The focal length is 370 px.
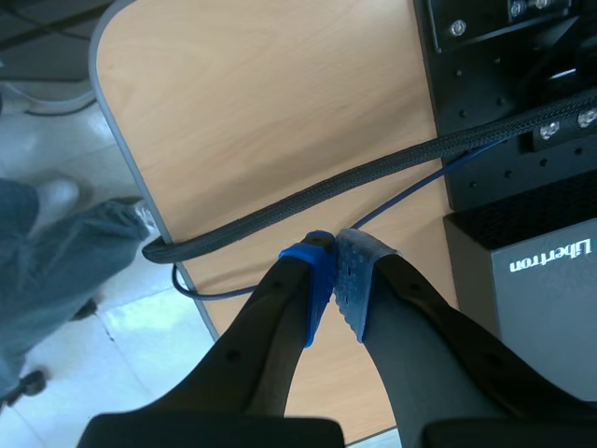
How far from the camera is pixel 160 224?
30.9cm

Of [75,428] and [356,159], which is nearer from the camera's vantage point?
[356,159]

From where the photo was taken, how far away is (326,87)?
281 mm

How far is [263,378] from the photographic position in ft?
0.21

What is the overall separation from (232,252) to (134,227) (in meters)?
0.71

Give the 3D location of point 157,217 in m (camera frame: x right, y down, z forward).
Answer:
(-0.121, -0.012, 0.307)

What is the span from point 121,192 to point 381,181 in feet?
3.08

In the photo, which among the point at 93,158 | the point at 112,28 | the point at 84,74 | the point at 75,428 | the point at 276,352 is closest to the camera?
the point at 276,352

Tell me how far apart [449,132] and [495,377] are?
0.878ft

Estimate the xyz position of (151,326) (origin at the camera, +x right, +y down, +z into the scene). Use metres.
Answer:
(-0.485, 0.310, 1.187)

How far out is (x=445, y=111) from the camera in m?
0.29

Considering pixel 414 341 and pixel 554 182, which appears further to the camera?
pixel 554 182

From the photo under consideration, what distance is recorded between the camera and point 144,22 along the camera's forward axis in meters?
0.26

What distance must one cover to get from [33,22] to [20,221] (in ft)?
2.09

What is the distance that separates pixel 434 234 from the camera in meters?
0.33

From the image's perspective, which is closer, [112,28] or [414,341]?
[414,341]

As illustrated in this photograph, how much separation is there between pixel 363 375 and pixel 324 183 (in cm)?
21.6

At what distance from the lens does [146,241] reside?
1057 mm

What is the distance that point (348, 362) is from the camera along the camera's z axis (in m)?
0.37

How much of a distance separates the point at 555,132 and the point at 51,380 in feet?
5.07

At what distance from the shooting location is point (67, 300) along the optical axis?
757 millimetres

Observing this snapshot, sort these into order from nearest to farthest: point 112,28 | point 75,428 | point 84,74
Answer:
point 112,28, point 84,74, point 75,428

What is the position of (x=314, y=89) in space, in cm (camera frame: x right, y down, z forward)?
(1.1, -10.9, 28.1)
